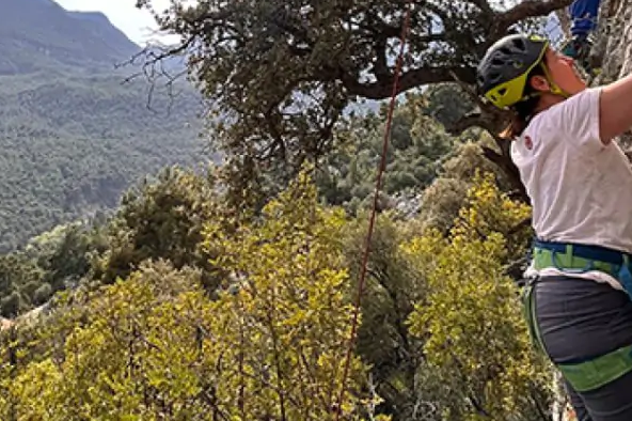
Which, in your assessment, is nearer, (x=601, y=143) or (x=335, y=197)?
(x=601, y=143)

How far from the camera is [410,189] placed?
49.7m

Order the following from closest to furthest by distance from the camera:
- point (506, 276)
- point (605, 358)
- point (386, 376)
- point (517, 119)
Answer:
point (605, 358)
point (517, 119)
point (506, 276)
point (386, 376)

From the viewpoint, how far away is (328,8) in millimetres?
8892

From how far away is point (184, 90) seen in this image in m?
10.7

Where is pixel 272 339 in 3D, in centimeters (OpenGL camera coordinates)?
(-50, -149, -813)

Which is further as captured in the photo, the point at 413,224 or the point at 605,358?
the point at 413,224

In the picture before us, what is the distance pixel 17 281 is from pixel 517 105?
215 ft

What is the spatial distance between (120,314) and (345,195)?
39896mm

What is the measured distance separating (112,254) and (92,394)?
33.0 m

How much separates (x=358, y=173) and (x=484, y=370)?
4454 cm

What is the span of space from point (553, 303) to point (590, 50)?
3.29 metres

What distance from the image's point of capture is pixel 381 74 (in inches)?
389

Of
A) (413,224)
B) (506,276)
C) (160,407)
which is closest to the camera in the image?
(160,407)

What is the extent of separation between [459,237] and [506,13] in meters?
4.99

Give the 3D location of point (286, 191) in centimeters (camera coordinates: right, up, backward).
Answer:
(-39, 24, -916)

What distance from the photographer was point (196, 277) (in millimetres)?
25572

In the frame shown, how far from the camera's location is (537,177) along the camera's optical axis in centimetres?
372

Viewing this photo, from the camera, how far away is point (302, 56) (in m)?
9.30

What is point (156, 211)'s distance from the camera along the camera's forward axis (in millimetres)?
43426

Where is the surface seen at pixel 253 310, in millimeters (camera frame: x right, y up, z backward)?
(-743, -1185, -8312)

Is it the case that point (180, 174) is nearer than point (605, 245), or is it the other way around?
point (605, 245)

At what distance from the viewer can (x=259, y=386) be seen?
819cm
